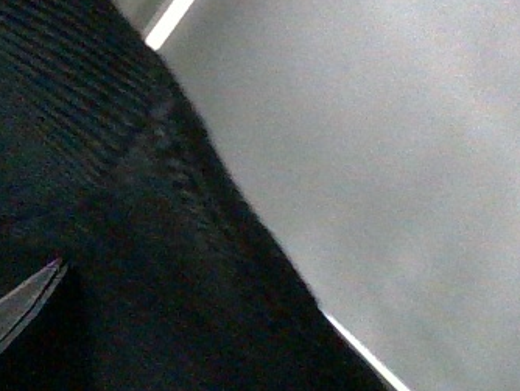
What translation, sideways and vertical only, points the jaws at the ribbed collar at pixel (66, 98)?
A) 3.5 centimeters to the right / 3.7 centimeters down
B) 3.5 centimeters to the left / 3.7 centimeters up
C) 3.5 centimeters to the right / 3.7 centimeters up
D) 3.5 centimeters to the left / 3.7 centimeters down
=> B) 3.5 centimeters to the left / 3.7 centimeters up
